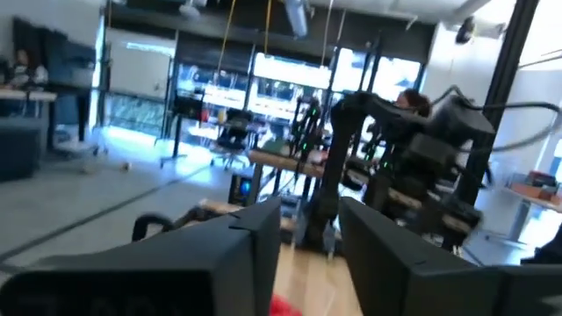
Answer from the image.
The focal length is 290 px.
How far from the camera would you say the spot at pixel (x=400, y=82) is in meters? -> 4.70 meters
distance from camera to the spot at pixel (x=216, y=112) in meters? -> 4.36 meters
Measure the straight-line distance from the spot at pixel (x=216, y=112) to the spot at pixel (x=348, y=217). Report lengths in meters. -> 4.46 meters
In three-dimensional space, how far apart are the spot at pixel (x=133, y=45) and the spot at pixel (x=287, y=182) in meters? -> 3.64 meters
hey which is further back, the spot at pixel (x=133, y=45) or the spot at pixel (x=348, y=217) -> The spot at pixel (x=133, y=45)
What's the depth to the spot at pixel (x=287, y=182) in meters? -> 3.38 meters
